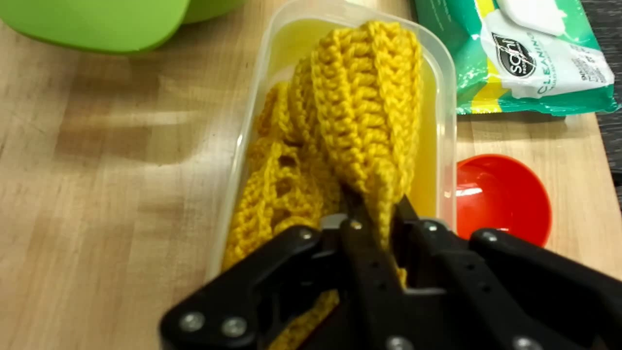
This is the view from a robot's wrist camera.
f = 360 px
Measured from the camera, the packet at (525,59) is 0.252 m away.
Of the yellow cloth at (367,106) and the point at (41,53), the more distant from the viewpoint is the point at (41,53).
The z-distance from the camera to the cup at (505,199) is 0.237 m.
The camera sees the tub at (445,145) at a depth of 0.198 m.
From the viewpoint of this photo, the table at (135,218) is 0.213 m away.
